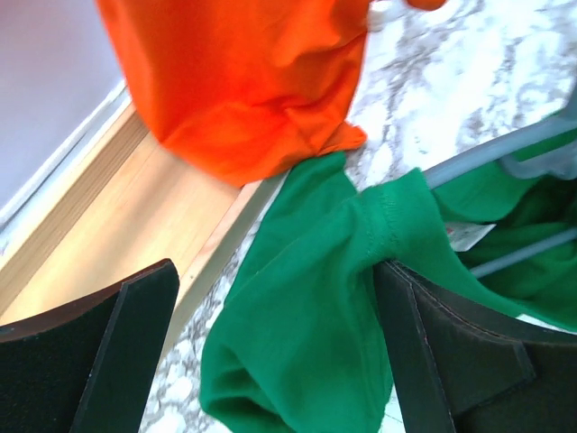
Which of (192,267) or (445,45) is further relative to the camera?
(445,45)

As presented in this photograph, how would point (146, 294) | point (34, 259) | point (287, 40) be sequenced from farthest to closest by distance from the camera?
1. point (34, 259)
2. point (287, 40)
3. point (146, 294)

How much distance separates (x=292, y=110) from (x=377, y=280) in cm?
34.6

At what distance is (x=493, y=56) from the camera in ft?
1.706

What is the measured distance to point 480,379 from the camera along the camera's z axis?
6.7 cm

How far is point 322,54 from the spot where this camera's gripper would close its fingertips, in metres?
0.279

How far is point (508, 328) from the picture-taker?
7.3 centimetres

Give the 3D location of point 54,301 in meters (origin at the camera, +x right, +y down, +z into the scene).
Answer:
(-0.310, 0.105, 0.457)

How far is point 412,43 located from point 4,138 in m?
0.610

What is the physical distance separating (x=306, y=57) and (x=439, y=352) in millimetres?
323

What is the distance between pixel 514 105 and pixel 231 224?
42.1cm

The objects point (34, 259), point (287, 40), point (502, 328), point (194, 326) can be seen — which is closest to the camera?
point (502, 328)

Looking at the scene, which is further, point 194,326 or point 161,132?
point 161,132

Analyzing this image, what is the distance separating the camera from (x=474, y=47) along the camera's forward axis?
1.735 feet

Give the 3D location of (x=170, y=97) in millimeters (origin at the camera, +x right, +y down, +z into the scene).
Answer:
(-156, -159, 454)

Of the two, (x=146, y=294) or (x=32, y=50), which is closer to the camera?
(x=146, y=294)

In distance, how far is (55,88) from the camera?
51.2 centimetres

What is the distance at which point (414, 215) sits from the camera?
128 millimetres

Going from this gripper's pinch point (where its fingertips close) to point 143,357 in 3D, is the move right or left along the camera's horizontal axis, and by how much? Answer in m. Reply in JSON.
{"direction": "left", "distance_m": 0.040}

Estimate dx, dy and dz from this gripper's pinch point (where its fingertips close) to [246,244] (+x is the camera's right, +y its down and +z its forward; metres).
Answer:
(-0.052, 0.011, 0.313)

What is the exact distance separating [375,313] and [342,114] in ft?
1.042

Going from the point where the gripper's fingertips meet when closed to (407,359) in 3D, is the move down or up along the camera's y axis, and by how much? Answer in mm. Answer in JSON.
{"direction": "down", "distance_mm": 24}

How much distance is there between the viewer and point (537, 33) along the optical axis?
52.4 cm

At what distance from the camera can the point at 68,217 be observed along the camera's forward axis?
480 mm

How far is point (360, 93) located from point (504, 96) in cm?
20.2

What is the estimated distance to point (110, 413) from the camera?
0.092m

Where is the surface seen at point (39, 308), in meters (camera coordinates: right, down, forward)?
(-0.330, 0.113, 0.456)
